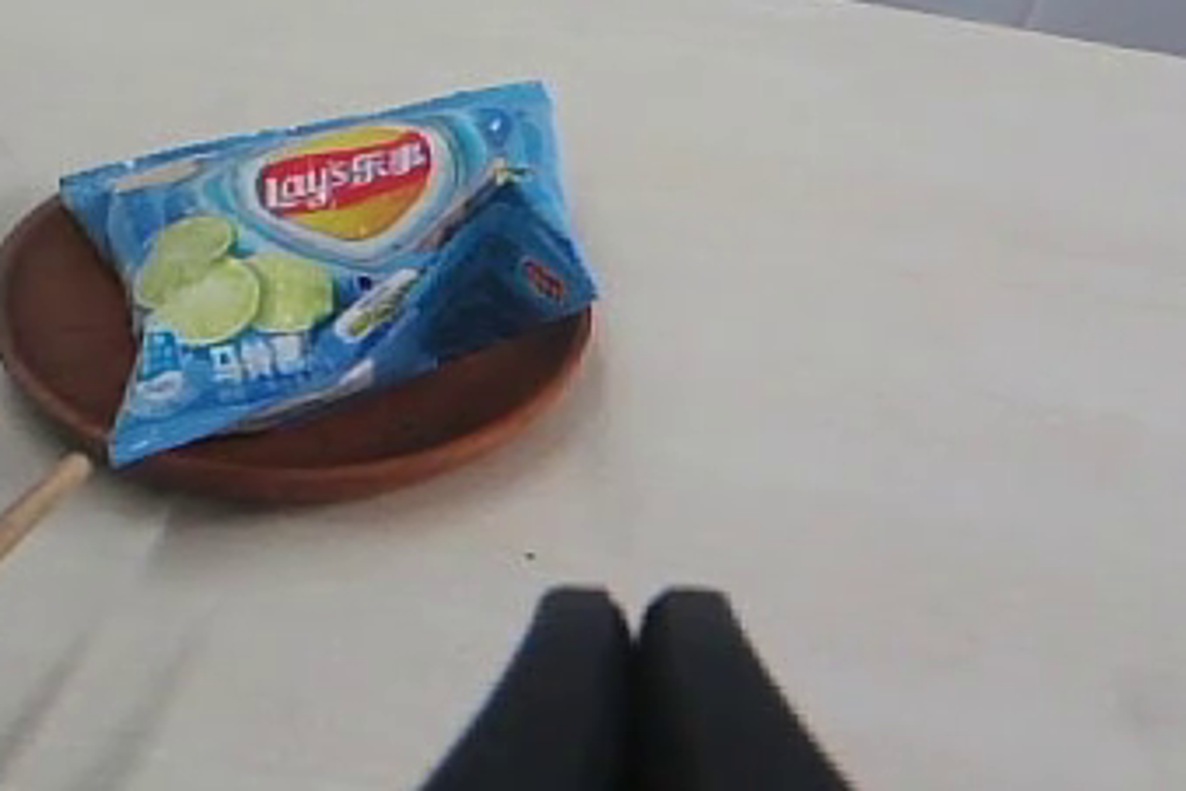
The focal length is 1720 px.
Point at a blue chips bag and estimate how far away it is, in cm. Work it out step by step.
Pixel: (306, 264)
Endpoints: (133, 310), (565, 206)
Size in the image = sqrt((565 - 133)^2 + (310 - 206)^2) = 444 px
True size ≈ 10.4 cm
Distance = focal length * true size / size in the image = 1720 * 10.4 / 444 = 40.3 cm
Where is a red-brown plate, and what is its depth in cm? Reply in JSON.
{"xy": [57, 316], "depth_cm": 42.7}
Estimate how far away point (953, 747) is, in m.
0.360
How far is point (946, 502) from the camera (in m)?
0.427
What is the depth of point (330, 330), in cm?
38.7
